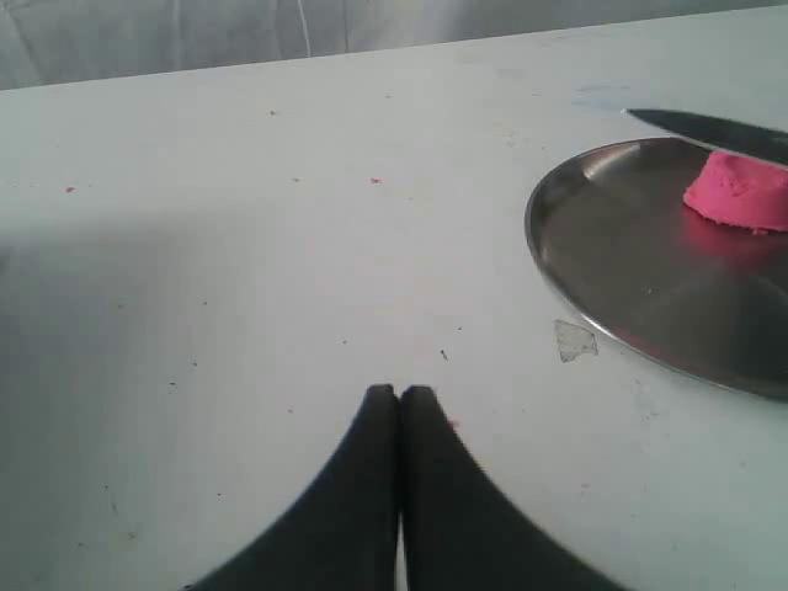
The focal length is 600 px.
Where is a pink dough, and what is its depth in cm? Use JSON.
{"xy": [736, 191], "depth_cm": 39.0}
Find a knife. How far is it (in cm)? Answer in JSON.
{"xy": [720, 140], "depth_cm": 40.6}
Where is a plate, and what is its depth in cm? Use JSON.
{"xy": [687, 288], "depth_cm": 35.4}
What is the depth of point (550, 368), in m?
0.309
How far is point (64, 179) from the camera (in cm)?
48.6
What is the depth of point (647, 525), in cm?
24.1
